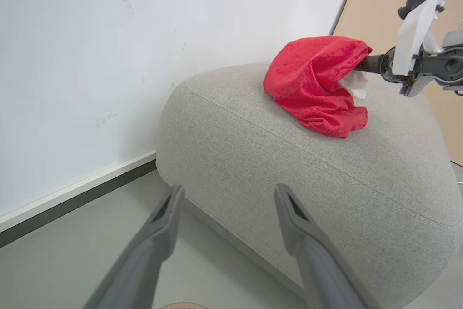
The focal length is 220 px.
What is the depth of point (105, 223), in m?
0.52
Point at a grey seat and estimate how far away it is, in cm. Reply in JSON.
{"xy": [296, 182], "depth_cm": 33.0}
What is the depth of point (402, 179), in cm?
30.1
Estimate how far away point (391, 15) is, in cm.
108.0
